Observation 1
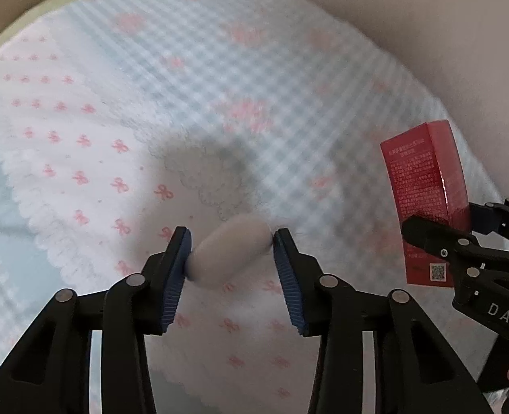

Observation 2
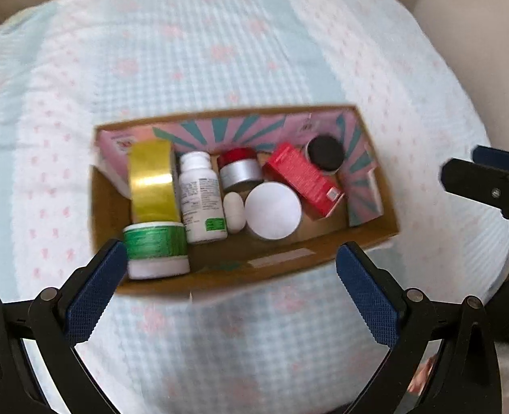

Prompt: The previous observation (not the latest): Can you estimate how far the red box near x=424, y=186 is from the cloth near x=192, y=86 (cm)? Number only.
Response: 20.9

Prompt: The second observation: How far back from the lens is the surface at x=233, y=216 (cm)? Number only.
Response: 26.7

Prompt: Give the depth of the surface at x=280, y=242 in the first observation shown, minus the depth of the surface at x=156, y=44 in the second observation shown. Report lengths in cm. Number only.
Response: -23.0

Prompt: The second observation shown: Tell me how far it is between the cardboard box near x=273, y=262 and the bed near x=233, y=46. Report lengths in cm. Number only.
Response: 34.9

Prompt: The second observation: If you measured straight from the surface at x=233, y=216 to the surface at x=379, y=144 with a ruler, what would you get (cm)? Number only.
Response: 27.5

